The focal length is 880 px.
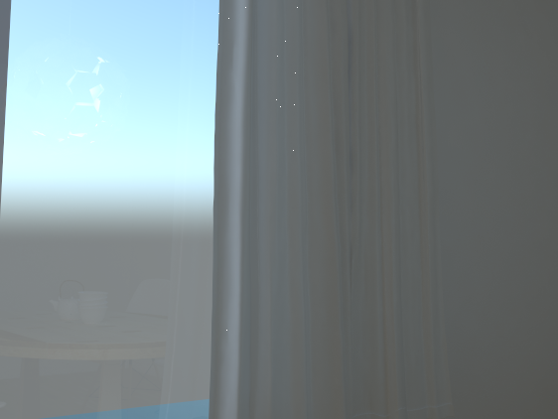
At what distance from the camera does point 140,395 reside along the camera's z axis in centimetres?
236

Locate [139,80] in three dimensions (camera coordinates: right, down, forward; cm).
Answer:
(-37, -34, 237)

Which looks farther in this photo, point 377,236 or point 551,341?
point 551,341

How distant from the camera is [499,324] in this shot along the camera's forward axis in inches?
114

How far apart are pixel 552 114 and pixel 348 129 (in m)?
0.99

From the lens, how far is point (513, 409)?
2.92 meters

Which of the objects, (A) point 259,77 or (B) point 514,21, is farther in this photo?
(B) point 514,21

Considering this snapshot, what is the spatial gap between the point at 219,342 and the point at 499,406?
109cm

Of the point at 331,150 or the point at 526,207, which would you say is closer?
the point at 331,150

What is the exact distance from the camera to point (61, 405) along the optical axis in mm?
2251

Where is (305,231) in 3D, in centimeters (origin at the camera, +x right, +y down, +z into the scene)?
(7, 6, 240)

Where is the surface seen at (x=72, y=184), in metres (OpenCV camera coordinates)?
(-0.51, -0.07, 2.28)

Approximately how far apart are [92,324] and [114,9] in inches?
32.1

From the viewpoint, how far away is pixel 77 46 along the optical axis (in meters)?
2.29

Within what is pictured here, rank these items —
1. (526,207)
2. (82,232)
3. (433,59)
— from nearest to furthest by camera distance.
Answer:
(82,232)
(433,59)
(526,207)

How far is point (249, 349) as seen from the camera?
7.62ft

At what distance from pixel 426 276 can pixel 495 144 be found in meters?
0.58

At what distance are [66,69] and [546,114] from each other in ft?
5.55

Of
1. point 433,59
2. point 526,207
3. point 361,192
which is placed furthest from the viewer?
point 526,207

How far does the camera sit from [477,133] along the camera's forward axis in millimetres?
2881

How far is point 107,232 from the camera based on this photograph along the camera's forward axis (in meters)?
2.32

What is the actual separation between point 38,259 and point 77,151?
0.93 feet

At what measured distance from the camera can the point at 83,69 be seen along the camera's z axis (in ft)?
7.53
